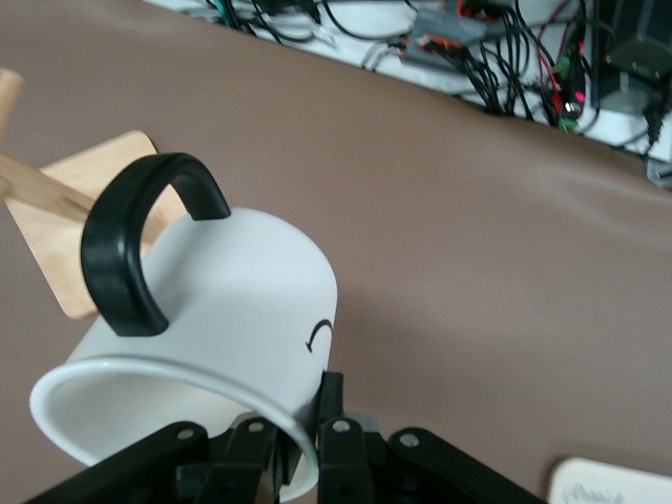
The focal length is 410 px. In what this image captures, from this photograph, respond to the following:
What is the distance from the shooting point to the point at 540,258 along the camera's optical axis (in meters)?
0.553

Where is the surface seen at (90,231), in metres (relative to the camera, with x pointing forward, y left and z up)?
(0.107, 0.066, 0.007)

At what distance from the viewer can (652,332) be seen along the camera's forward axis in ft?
1.892

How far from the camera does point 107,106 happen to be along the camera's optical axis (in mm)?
465

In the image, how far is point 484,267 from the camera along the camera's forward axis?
537 millimetres

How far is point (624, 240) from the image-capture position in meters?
0.580

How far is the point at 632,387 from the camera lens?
0.564 meters

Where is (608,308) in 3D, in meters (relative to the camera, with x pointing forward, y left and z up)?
(0.567, -0.378, -0.073)

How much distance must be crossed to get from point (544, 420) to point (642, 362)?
17.3 centimetres

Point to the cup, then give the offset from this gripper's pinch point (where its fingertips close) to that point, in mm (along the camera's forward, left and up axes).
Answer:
(226,305), offset (-26, 28, 46)

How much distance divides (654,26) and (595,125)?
0.426 ft

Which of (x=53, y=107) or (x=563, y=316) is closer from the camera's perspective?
(x=53, y=107)

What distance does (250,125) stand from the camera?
494 millimetres

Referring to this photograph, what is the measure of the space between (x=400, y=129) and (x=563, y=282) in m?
0.306

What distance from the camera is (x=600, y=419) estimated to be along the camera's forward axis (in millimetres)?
550

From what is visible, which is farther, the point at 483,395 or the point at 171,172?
the point at 483,395

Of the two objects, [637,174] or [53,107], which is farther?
[637,174]

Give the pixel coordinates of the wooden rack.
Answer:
(79,226)

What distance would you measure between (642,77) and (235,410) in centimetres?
64.9
